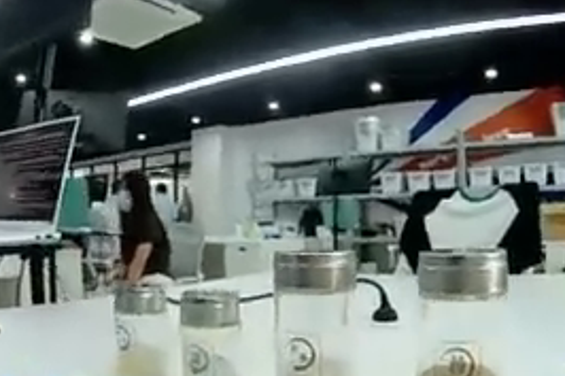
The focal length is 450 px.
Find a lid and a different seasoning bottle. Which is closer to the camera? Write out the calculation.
Lid: at (449, 272), depth ~ 22.7 cm
Different seasoning bottle: at (315, 283), depth ~ 26.5 cm
Depths: 22.7 < 26.5
Answer: lid
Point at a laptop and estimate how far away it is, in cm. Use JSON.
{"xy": [28, 158], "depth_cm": 83.9}
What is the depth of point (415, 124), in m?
5.43
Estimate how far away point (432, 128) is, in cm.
532.2
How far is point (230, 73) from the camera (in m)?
4.61
